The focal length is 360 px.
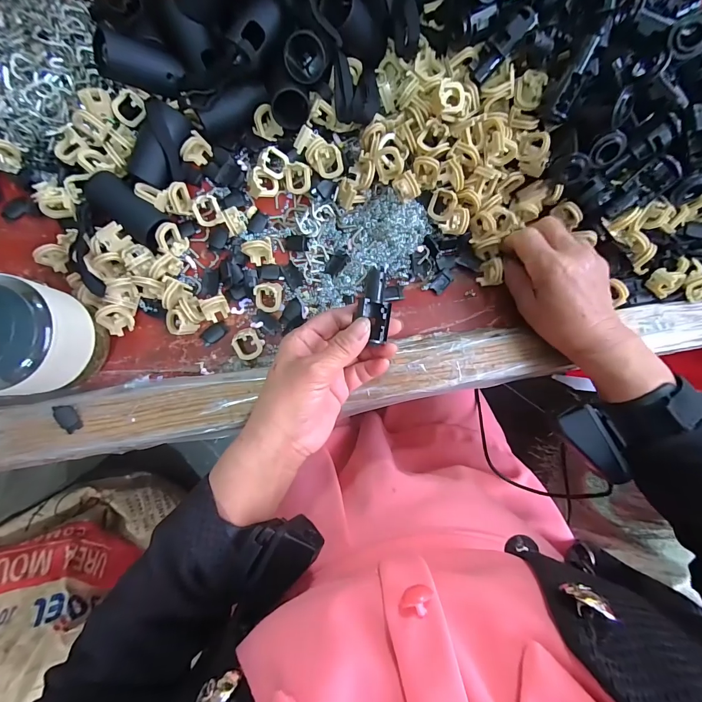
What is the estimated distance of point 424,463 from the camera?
0.401 metres

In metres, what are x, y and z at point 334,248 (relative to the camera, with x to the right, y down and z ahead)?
(-0.015, -0.090, 0.314)

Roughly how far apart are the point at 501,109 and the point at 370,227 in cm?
14.6

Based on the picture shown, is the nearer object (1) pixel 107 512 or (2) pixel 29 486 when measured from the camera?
(2) pixel 29 486

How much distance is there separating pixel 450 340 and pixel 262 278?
17.2cm

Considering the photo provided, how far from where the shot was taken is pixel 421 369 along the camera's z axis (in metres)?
0.300

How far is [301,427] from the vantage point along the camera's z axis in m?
0.231

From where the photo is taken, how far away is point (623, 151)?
285mm

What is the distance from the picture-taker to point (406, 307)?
0.320m

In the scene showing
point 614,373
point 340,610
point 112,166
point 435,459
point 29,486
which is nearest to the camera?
point 340,610

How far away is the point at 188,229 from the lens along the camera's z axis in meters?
0.308

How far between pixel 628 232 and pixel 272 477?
0.352 m

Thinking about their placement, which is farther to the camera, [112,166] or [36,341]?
[112,166]

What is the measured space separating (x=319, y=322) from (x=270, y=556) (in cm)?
15.9

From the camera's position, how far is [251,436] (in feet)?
0.741

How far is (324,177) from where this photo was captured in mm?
310

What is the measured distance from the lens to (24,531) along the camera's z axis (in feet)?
2.135

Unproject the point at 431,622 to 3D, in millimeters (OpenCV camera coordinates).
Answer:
(34, 113, 149)

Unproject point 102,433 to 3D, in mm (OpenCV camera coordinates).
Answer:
(-194, 64, 279)

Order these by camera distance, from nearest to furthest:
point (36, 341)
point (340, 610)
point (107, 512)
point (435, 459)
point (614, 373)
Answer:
point (340, 610) < point (36, 341) < point (614, 373) < point (435, 459) < point (107, 512)

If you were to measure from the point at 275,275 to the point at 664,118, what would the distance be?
12.95 inches

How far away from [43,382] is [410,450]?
335 mm

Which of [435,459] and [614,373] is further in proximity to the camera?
[435,459]
